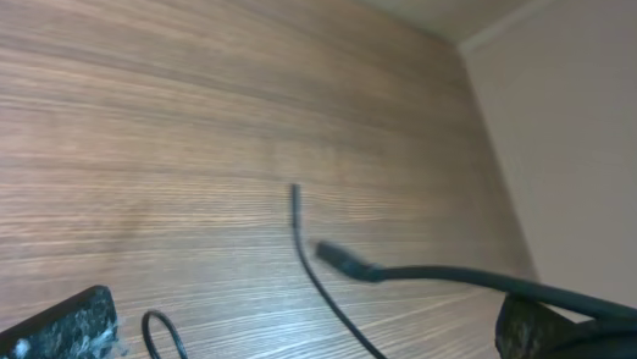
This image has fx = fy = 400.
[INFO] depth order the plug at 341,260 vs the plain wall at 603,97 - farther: the plain wall
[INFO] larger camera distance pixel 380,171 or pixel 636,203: pixel 636,203
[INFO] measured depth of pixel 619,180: 68.2 centimeters
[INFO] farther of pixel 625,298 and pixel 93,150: pixel 625,298
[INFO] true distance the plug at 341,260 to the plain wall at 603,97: 59.1 centimeters
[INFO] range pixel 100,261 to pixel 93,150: 9.3 centimeters
